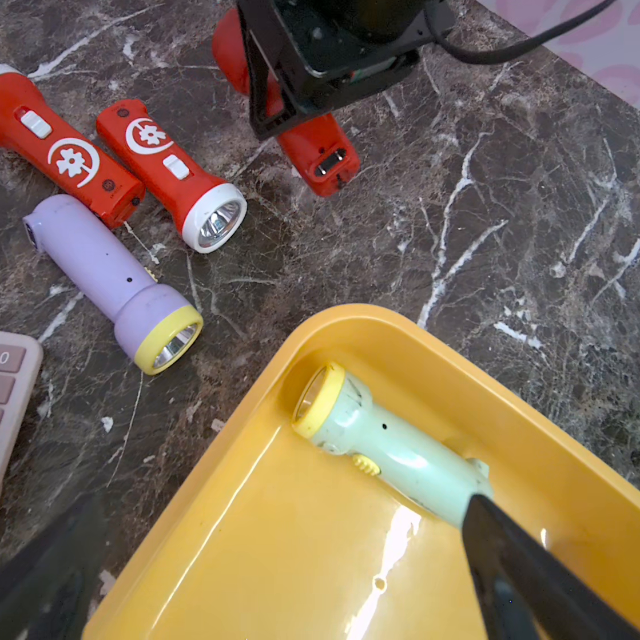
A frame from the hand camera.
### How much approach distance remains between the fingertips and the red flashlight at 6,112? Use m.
About 0.204 m, forward only.

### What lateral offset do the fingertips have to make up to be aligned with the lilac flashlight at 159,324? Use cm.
From here, 6.9 cm to the left.

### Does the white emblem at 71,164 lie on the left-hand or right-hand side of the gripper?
The white emblem at 71,164? left.

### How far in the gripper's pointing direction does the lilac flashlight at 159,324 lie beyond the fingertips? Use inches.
About 4.7 in, forward only.

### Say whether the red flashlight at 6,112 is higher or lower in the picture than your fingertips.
The red flashlight at 6,112 is higher in the picture.

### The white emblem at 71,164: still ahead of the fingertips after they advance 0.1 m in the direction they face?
Yes.

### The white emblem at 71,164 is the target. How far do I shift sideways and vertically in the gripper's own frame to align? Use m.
Move the gripper 0.136 m to the left and 0.046 m up.

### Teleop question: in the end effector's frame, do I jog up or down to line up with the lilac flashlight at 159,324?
Move down.

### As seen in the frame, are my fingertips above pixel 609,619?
Yes.

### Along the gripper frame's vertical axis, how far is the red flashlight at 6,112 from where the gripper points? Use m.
The gripper should go 0.075 m up.

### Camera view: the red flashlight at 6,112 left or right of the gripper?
I'd say left.

